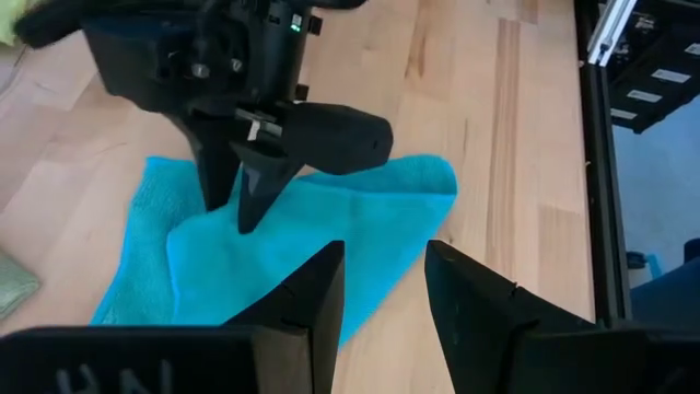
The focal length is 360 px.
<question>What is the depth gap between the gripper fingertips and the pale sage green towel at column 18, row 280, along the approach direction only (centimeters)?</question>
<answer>Along where the gripper points, the separation between its tips and the pale sage green towel is 11.1 cm.</answer>
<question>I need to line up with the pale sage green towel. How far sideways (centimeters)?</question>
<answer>Relative to the jaws, the side-to-side position of the pale sage green towel is 24.2 cm left.</answer>
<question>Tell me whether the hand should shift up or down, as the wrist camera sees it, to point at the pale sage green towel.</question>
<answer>For pointing at the pale sage green towel, the required shift in the wrist image is down.</answer>
